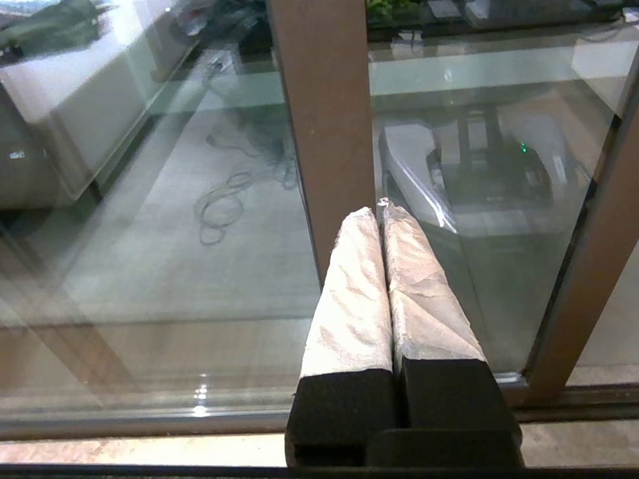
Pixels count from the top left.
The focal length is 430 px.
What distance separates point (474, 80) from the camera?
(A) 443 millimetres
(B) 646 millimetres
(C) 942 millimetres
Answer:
(A)
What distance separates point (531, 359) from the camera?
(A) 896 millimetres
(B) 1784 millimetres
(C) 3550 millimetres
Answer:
(A)
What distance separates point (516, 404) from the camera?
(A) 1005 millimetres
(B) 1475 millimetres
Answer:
(A)
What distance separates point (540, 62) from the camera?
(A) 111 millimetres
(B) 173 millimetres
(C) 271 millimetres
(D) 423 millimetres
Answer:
(D)
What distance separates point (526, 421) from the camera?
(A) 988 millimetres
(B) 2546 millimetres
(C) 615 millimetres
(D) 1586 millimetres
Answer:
(A)
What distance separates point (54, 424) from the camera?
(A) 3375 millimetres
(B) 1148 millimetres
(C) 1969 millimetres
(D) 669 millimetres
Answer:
(B)
